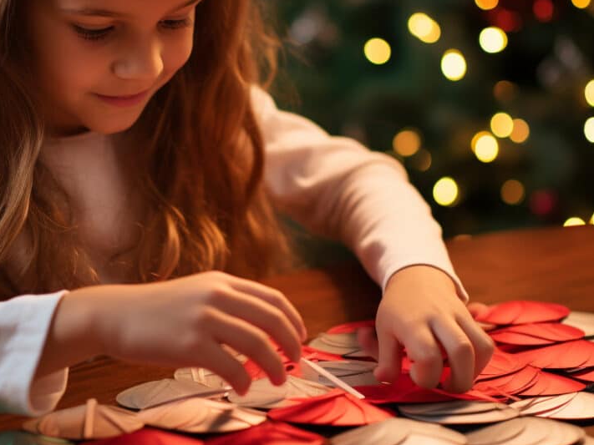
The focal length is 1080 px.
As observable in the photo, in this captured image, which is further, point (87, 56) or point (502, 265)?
point (502, 265)

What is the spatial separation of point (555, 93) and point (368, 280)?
1273 millimetres

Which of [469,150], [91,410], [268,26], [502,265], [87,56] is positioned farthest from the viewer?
[469,150]

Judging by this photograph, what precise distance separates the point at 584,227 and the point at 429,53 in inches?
36.5

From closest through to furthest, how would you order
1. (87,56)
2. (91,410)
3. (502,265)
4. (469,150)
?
(91,410)
(87,56)
(502,265)
(469,150)

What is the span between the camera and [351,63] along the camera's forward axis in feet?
8.03

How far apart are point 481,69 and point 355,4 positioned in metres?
0.30

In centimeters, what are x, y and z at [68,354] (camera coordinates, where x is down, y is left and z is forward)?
(10, 17, 82)

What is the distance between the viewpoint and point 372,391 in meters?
0.89

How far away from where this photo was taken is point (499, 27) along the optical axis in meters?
2.31

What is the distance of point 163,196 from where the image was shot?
123cm

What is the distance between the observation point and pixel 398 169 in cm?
136

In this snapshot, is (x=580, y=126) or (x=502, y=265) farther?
(x=580, y=126)

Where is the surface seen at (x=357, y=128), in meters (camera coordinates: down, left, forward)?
(-0.20, -0.13, 2.34)

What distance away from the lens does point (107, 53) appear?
996 millimetres

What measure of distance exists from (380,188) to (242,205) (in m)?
0.16

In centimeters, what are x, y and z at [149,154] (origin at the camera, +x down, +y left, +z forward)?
(-8, 17, 124)

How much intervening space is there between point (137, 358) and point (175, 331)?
0.14 ft

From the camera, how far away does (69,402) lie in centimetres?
86

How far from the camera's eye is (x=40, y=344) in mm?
806

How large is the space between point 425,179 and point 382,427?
1636mm

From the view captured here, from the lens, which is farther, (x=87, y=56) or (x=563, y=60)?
(x=563, y=60)

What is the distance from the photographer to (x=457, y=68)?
228 centimetres
